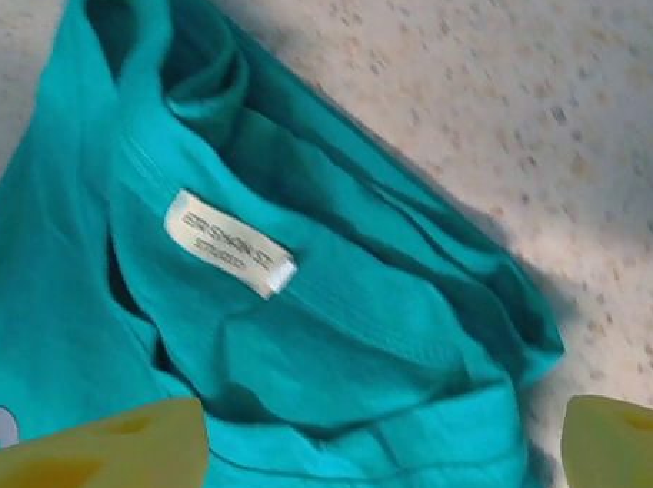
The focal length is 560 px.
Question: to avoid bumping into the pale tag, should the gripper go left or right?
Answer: Right.

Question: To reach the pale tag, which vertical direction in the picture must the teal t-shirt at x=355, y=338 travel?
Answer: Up.

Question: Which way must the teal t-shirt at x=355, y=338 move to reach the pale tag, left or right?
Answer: Left.

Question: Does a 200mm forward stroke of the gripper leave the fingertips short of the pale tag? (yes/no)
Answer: No.

